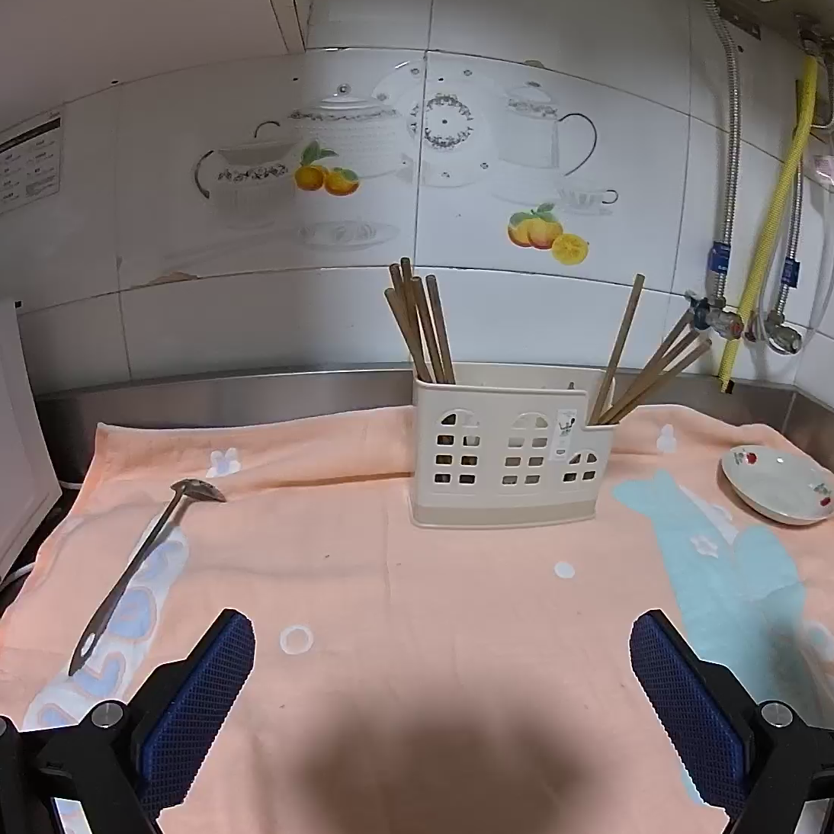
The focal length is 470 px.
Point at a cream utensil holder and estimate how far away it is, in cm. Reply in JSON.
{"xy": [507, 448], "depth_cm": 41.1}
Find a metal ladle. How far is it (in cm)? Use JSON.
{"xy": [194, 489], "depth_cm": 41.5}
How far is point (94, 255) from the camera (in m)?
0.363
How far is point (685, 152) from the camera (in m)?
0.419
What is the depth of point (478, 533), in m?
0.444
